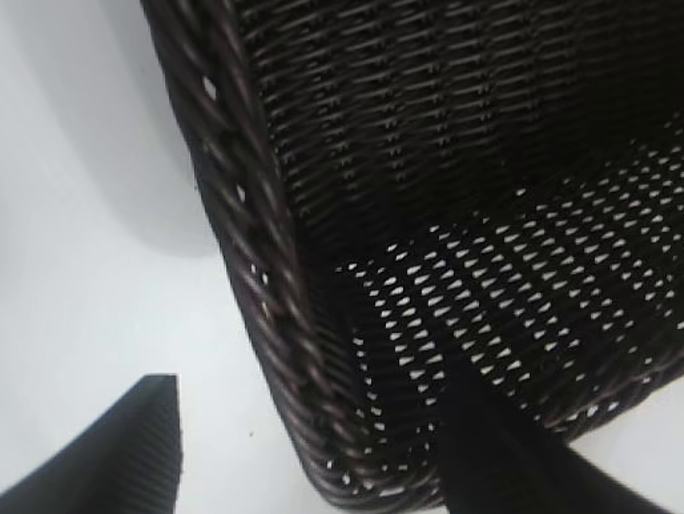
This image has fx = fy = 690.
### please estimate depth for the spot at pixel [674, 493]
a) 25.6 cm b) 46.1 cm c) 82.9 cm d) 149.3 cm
b

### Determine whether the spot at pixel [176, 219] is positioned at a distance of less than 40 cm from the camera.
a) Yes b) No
a

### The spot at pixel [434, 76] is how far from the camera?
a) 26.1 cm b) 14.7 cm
a

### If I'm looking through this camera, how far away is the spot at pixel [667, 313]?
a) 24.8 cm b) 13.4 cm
a

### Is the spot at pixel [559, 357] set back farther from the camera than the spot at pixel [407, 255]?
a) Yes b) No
b

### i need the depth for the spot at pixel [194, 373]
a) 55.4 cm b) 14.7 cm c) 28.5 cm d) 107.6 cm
c

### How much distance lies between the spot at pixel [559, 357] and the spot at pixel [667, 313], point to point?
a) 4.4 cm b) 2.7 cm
a

